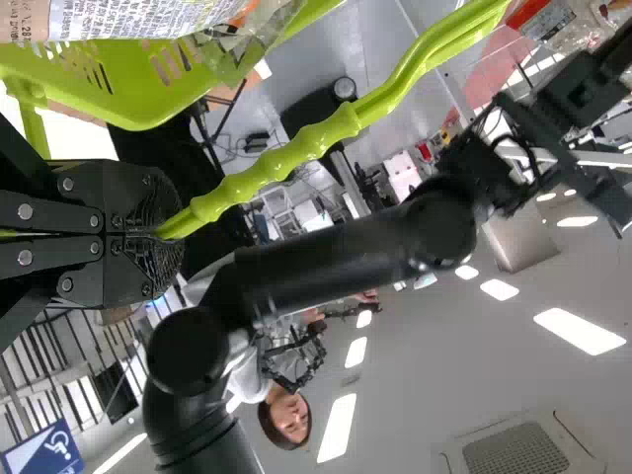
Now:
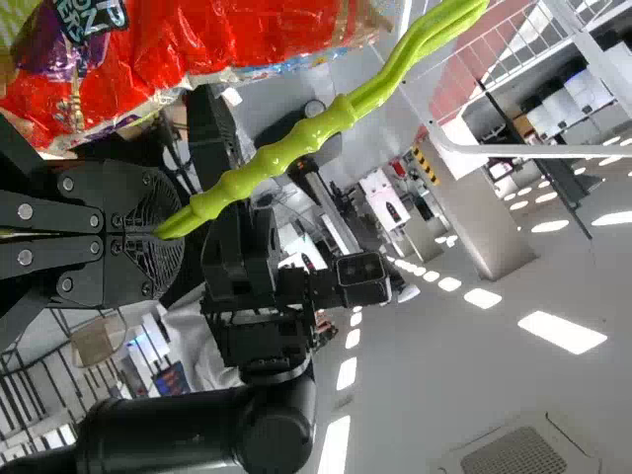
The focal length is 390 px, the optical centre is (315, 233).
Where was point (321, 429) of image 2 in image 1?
[328, 403]
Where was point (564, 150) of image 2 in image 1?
[613, 158]
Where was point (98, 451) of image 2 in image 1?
moved
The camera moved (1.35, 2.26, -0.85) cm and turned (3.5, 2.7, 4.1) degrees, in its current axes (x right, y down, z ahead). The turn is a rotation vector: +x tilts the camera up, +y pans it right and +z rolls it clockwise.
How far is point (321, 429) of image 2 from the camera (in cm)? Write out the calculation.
Same point in image 1: (328, 403)
Lens distortion: small
Corrected for the turn = (328, 403) rotated by (-3.5, -2.7, -4.1) degrees = (323, 431)
Shift in x = 323 − 321 = 2 px, too small to triangulate
Estimated depth ≈ 424.4 cm
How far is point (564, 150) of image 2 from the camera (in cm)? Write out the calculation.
Same point in image 1: (613, 158)
Lens distortion: small
Corrected for the turn = (613, 158) rotated by (-3.5, -2.7, -4.1) degrees = (577, 165)
Shift in y = 165 − 150 = 15 px
Pixels from centre = 165 − 233 = -68 px
Depth = (focal length × move down − pixels from centre × move ahead) / shift = (390 × 2.26 − (-68) × (-0.85)) / 15 = (881.4 − 57.8) / 15 = 823.6 / 15 = 54.9 cm
